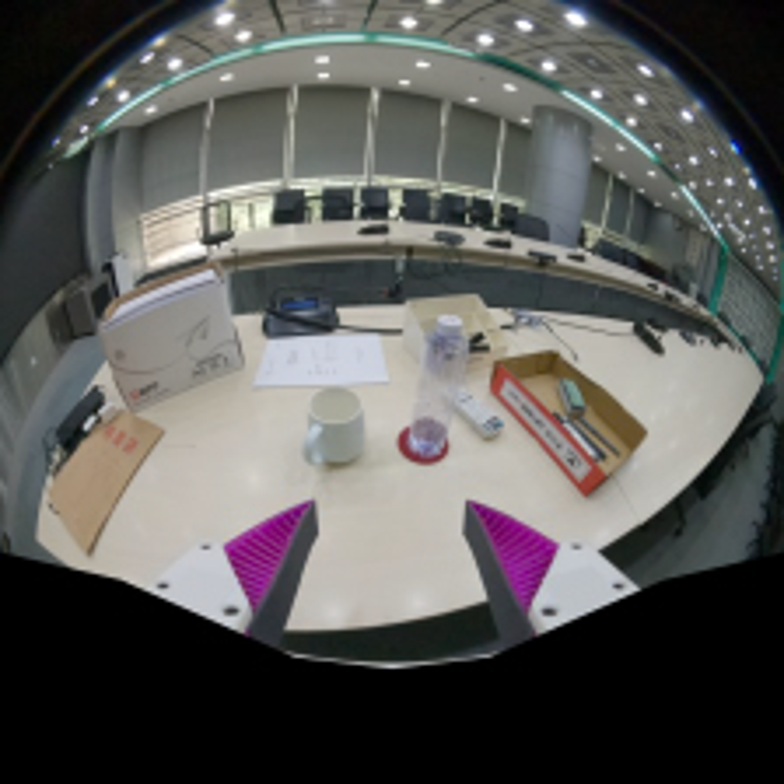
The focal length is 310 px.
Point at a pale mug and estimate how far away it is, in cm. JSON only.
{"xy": [334, 428], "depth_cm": 42.2}
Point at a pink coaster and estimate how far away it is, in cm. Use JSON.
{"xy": [407, 449], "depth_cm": 51.4}
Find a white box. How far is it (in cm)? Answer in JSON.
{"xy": [169, 341], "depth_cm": 49.8}
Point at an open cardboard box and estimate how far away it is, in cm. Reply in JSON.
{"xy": [572, 418], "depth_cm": 59.3}
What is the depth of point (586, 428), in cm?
57.5
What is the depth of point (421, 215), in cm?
459.7
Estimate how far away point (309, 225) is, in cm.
220.3
